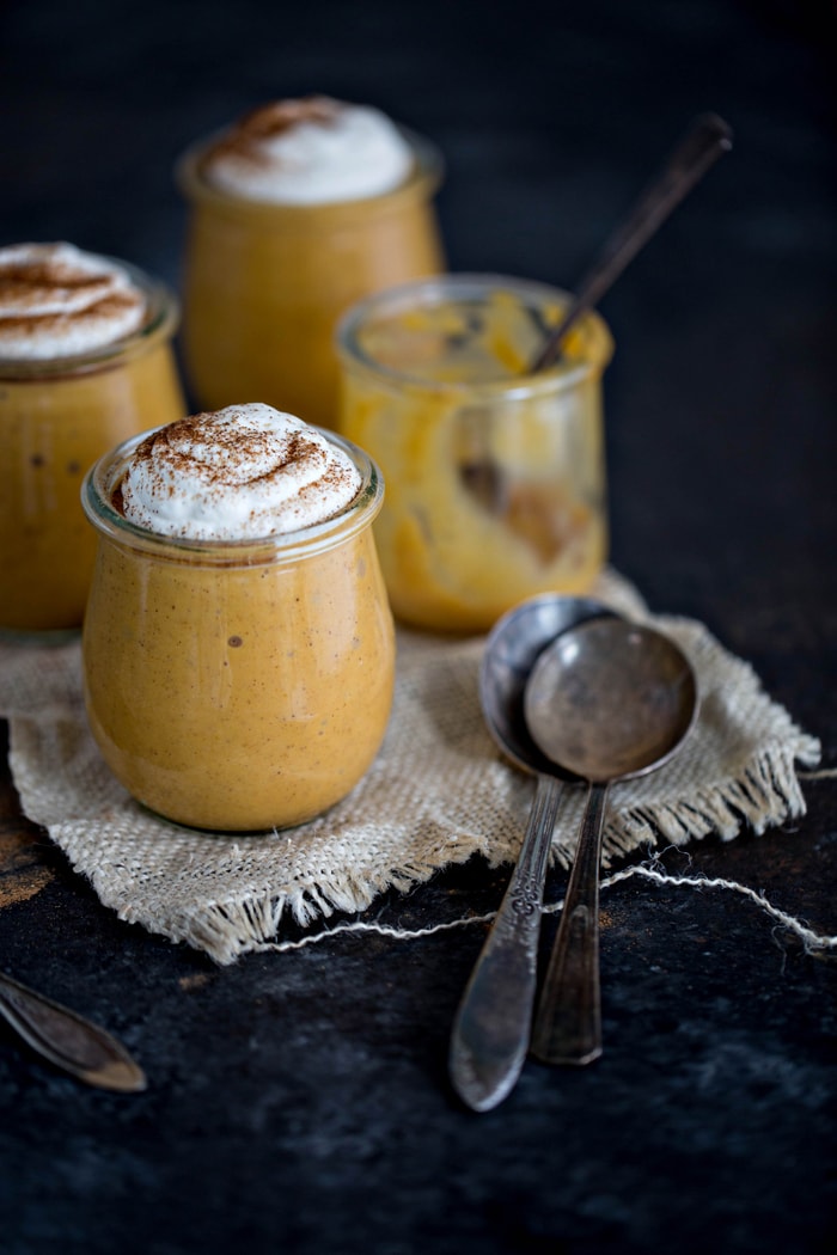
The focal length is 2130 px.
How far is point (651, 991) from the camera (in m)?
0.454
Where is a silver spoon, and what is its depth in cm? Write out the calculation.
Location: (521, 903)
Opposite edges: (487, 1109), (539, 598)
Apparent size = √((539 − 487)² + (1109 − 598)²) = 514 px
True size ≈ 11.0 cm
Depth = focal length × true size ÷ apparent size = 2130 × 11.0 ÷ 514 = 45.6 cm
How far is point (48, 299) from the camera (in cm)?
53.5
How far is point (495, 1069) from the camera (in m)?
0.424
